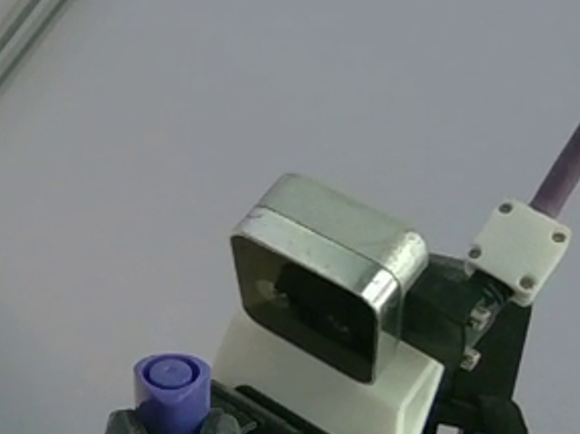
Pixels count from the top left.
Tell me how far into the scene point column 110, row 297 sits, measured from the camera. A rough figure will do.
Answer: 78 centimeters
distance camera the purple cap @ column 172, row 396
A rough figure will do.
Answer: 13 centimeters
From where this photo was taken, how far away is point column 124, row 400? A rough figure will do.
Answer: 76 centimeters
